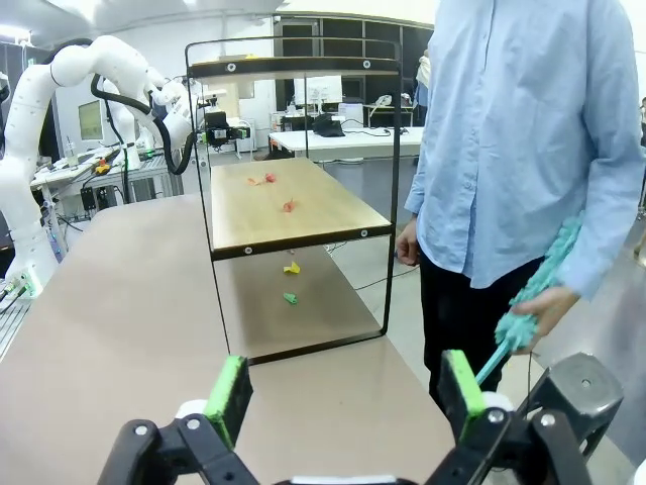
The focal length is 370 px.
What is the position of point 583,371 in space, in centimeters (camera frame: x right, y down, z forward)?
(82.3, 37.7, 89.1)

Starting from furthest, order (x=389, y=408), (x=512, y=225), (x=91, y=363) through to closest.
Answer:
(x=512, y=225) → (x=91, y=363) → (x=389, y=408)

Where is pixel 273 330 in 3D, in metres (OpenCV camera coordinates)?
(-0.069, 0.110, 0.494)

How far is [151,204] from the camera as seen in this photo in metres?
1.023

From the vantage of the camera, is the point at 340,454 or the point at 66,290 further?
the point at 66,290

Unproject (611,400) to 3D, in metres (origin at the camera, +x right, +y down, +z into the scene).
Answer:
(0.850, 0.439, 0.760)

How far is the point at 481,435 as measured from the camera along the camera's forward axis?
0.084 metres

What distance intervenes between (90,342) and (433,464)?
1.608 ft

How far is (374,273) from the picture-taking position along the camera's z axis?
2222 mm

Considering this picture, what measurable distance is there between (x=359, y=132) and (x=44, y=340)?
6.961 feet

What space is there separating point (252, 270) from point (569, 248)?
21.35 inches

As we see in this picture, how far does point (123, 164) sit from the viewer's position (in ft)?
7.143

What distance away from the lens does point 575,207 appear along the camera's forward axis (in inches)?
19.29

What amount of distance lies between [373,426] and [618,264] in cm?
304.0

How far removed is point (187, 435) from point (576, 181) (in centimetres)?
60.3

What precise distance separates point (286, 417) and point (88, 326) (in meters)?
0.368

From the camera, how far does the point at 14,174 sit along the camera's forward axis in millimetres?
658

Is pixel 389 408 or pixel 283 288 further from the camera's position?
pixel 283 288

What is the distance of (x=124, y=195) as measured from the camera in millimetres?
2182

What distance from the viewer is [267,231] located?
394mm

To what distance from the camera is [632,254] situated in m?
2.408

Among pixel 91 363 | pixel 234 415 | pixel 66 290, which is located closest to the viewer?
pixel 234 415

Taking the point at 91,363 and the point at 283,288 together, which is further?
the point at 283,288
